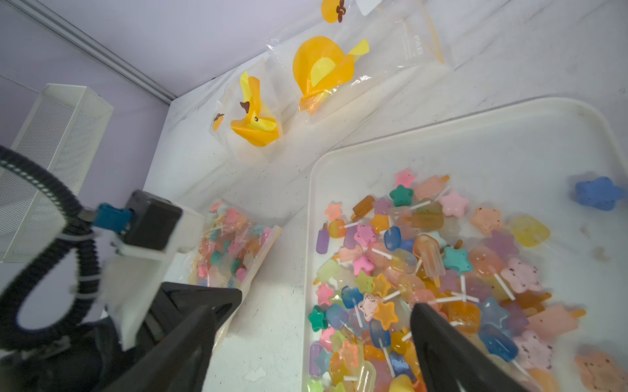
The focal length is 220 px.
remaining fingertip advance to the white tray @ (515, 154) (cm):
13.3
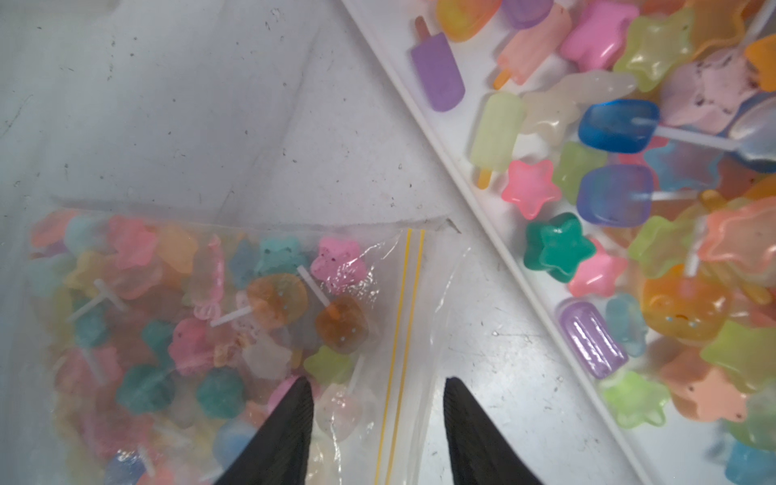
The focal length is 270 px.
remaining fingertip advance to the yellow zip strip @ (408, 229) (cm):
4.8
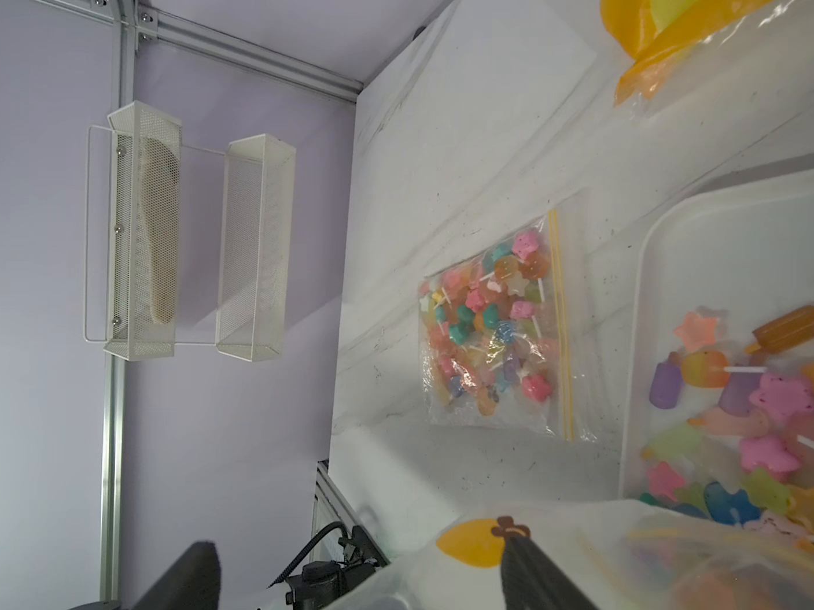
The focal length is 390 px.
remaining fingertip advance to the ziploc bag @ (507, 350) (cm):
26.3
